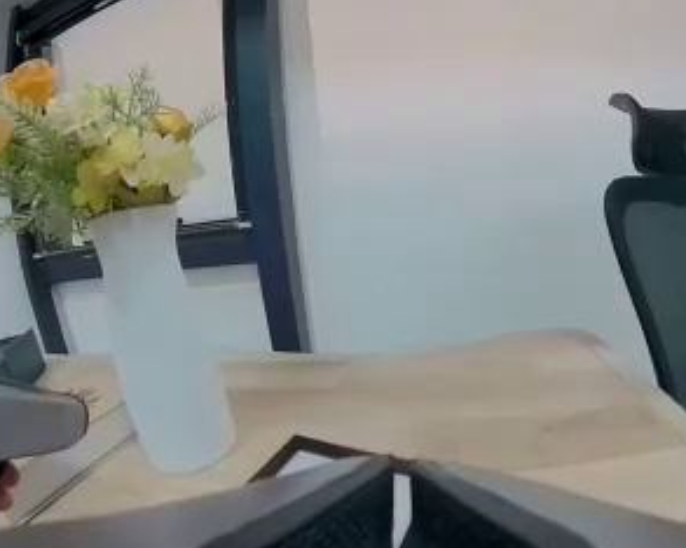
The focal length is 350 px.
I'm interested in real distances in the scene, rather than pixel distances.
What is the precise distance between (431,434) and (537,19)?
904 millimetres

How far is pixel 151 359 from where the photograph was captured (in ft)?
0.905

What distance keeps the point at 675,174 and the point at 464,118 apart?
461 mm

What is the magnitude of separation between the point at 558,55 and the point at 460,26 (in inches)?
9.47

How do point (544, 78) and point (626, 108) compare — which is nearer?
point (626, 108)

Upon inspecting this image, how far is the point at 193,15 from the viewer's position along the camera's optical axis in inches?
33.86

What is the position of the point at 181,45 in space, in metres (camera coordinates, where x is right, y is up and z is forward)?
(-0.474, 0.639, 0.892)

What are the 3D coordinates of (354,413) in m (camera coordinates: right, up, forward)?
(0.010, -0.147, 0.358)

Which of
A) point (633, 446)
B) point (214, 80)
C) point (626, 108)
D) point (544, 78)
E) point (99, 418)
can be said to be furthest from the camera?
point (214, 80)

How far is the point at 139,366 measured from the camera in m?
0.276

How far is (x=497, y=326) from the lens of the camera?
0.814 m

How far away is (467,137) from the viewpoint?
743mm

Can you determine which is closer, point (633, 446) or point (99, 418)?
point (633, 446)

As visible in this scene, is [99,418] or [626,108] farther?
[626,108]

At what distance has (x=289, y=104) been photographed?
81.7cm

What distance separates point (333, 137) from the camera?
0.812 m

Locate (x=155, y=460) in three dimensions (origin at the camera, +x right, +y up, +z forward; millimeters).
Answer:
(-176, -166, 289)

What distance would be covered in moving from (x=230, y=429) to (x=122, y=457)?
122 millimetres

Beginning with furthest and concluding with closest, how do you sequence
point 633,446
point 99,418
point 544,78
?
point 544,78, point 99,418, point 633,446

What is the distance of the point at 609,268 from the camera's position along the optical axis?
28.27 inches

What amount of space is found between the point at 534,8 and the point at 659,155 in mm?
510

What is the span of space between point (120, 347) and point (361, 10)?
2.787 feet

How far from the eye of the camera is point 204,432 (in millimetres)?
300
